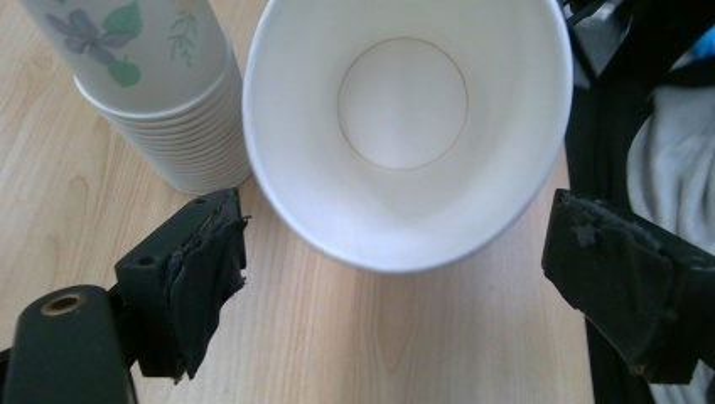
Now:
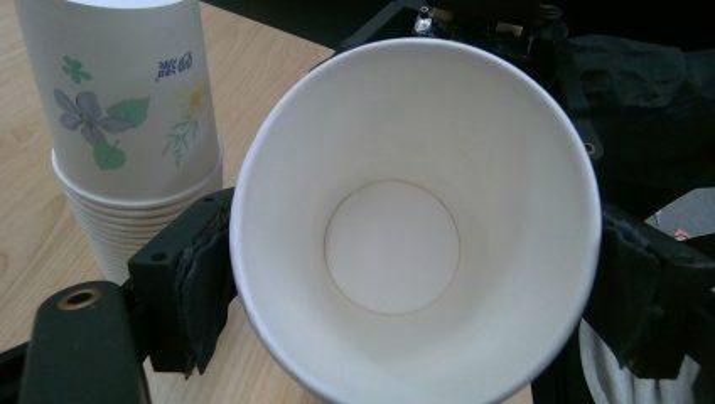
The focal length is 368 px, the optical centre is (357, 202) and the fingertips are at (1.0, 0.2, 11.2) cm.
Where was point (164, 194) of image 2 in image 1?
[189, 97]
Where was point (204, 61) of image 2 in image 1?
out of view
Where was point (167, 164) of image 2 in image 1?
[180, 67]
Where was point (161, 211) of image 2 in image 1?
[191, 114]
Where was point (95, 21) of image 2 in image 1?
out of view
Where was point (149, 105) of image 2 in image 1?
[139, 9]
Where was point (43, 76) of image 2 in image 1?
[29, 2]
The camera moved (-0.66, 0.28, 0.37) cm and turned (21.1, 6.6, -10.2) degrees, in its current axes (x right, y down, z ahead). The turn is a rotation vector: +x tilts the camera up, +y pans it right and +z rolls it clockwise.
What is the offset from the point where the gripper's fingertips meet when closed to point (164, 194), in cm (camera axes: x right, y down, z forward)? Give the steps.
In image 1: (189, 97)
Lens distortion: small
Without the rotation = (189, 97) rotated by (-21.1, -6.6, 10.2) degrees = (155, 201)
Parallax in x = 155 - 164 = -9 px, too small to triangulate
Depth by eye ≈ 15.7 cm
Right of the camera = (x - centre x) × depth / focal length = (164 - 357) × 15.7 / 368 = -8.2 cm
Down from the camera = (y - centre y) × depth / focal length = (194 - 202) × 15.7 / 368 = -0.3 cm
Offset = (right, down, depth) - fingertips = (-8.2, -0.3, 15.7) - (1.0, 0.2, 11.2) = (-9.2, -0.5, 4.5) cm
Is that point where the fingertips would close? no
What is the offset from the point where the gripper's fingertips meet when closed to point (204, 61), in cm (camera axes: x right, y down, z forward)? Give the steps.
In image 1: out of view, so can't triangulate
Depth by eye ≈ 14.3 cm
Right of the camera = (x - centre x) × depth / focal length = (204 - 357) × 14.3 / 368 = -5.9 cm
Down from the camera = (y - centre y) × depth / focal length = (61 - 202) × 14.3 / 368 = -5.5 cm
Offset = (right, down, depth) - fingertips = (-5.9, -5.5, 14.3) - (1.0, 0.2, 11.2) = (-6.9, -5.7, 3.1) cm
Is that point where the fingertips would close? no
